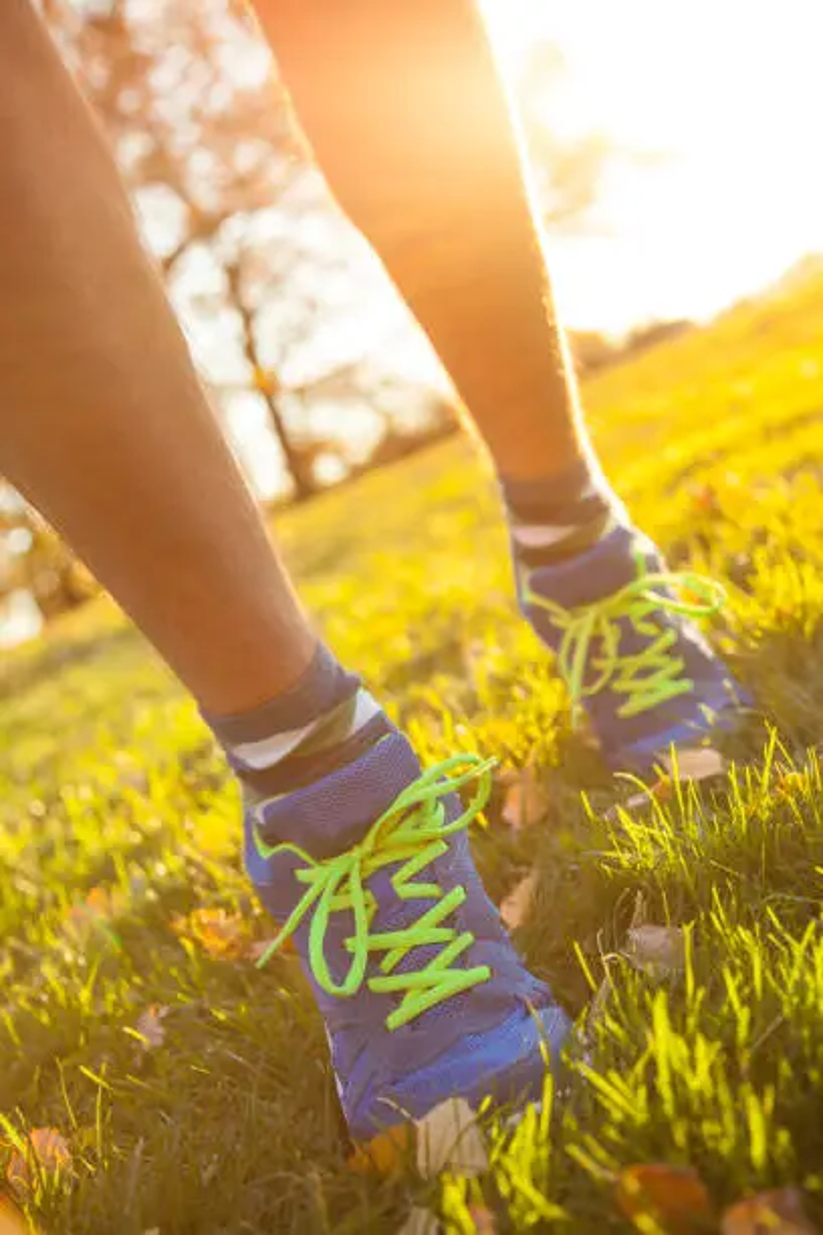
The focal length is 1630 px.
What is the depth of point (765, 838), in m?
0.94
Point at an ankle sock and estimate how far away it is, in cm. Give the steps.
Location: (303, 731)
Endpoints: (232, 767), (372, 697)
Span in the image = √((372 - 232)² + (767 - 697)²) = 157 px
Actual span ≈ 8.8 cm
Distance = focal length × actual span / span in the image = 1630 × 8.8 / 157 = 91.4 cm
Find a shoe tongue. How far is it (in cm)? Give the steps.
Location: (341, 800)
Endpoints: (271, 844), (416, 757)
Span in the image = √((416 - 271)² + (844 - 757)²) = 169 px
Actual span ≈ 9.6 cm
Distance = focal length × actual span / span in the image = 1630 × 9.6 / 169 = 92.6 cm
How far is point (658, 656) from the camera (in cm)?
112.7
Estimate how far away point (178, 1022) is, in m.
1.05
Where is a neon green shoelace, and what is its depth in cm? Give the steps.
Location: (351, 894)
Endpoints: (347, 997), (456, 755)
Span in the image = √((456 - 347)² + (997 - 755)²) = 265 px
Actual span ≈ 15.0 cm
Distance = focal length × actual span / span in the image = 1630 × 15.0 / 265 = 92.3 cm
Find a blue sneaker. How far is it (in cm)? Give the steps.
Location: (404, 939)
Endpoints: (335, 773), (473, 1104)
Span in the image = √((473 - 335)² + (1104 - 773)²) = 359 px
Actual span ≈ 20.1 cm
Distance = focal length × actual span / span in the image = 1630 × 20.1 / 359 = 91.3 cm
